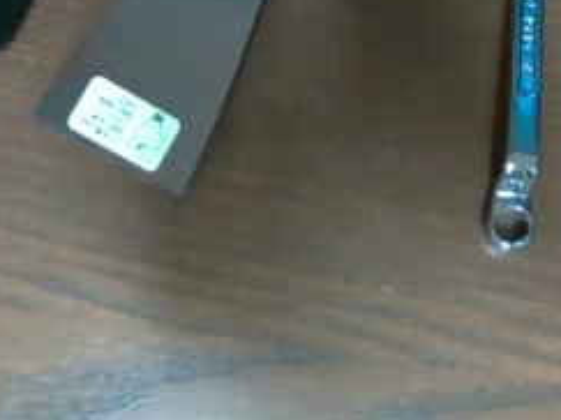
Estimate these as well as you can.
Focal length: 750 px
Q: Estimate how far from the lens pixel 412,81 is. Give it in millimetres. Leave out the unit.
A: 246
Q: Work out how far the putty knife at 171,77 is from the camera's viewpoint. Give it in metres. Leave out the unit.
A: 0.24
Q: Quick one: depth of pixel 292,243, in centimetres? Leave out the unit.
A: 24
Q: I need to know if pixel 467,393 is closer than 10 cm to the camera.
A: No.
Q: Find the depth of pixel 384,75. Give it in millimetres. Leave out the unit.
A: 246
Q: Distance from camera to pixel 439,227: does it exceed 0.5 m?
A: No.
